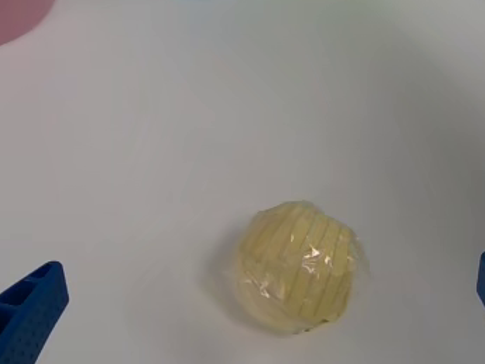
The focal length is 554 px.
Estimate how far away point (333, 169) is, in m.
0.395
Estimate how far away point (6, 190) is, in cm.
31.7
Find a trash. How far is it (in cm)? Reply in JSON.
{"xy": [298, 267], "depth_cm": 27.7}
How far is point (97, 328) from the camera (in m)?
0.284
